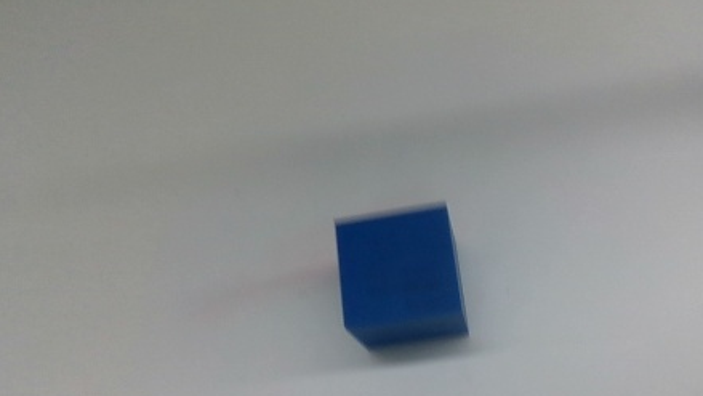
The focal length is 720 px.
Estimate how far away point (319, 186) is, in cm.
38.4
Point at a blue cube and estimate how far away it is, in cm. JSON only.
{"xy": [401, 278], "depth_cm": 30.7}
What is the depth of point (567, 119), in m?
0.373
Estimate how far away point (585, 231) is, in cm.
35.4
